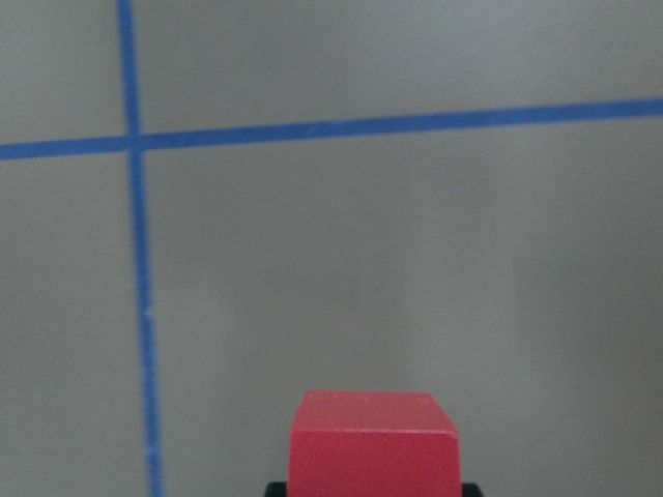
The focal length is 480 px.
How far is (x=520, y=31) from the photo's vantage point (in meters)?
0.27

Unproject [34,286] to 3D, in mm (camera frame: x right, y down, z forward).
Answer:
(-187, 25, 300)

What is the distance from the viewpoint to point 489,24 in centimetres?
26.8

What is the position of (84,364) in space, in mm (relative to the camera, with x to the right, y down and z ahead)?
(-153, 73, 296)

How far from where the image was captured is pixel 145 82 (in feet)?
0.95

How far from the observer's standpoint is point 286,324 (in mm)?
281

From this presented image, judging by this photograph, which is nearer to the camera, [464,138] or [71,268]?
[464,138]

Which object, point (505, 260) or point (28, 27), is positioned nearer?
point (505, 260)

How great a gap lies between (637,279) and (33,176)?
361 mm

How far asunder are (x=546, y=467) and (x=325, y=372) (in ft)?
0.43

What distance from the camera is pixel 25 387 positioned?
0.30m

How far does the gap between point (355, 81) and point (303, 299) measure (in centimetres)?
13.1

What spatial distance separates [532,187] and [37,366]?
1.041 ft

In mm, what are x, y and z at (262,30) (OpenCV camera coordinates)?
(-41, -128, 282)

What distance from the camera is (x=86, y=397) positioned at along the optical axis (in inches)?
11.63

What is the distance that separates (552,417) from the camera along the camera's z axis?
0.26 metres

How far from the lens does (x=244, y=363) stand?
28.4 centimetres

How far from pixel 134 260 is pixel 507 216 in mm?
221

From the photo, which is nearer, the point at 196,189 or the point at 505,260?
the point at 505,260

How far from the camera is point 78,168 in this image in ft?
0.97

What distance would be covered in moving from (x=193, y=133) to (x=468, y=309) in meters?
0.19
